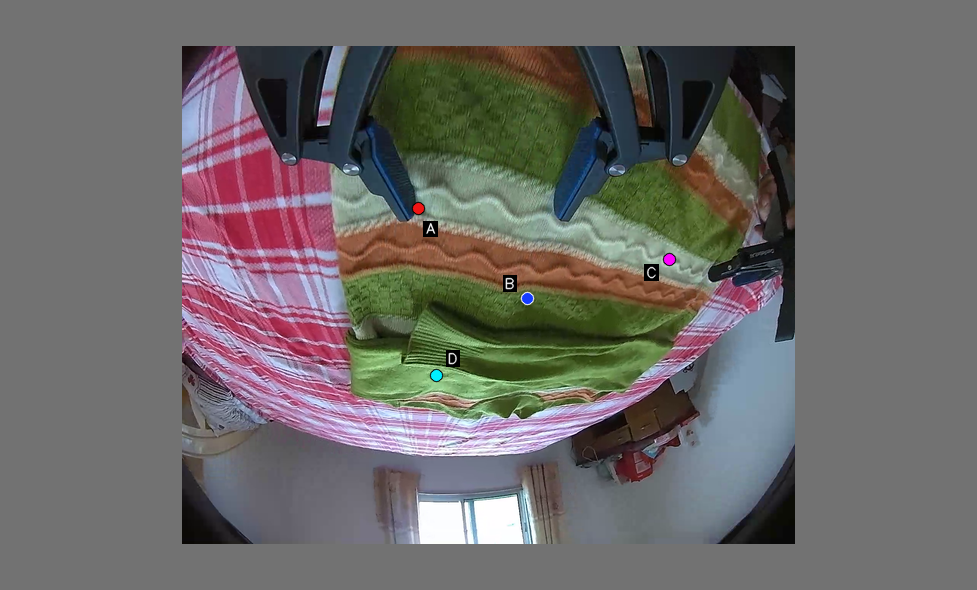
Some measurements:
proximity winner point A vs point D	Point A
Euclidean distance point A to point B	10.0cm
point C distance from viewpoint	15.5cm
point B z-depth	17.3cm
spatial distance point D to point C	26.3cm
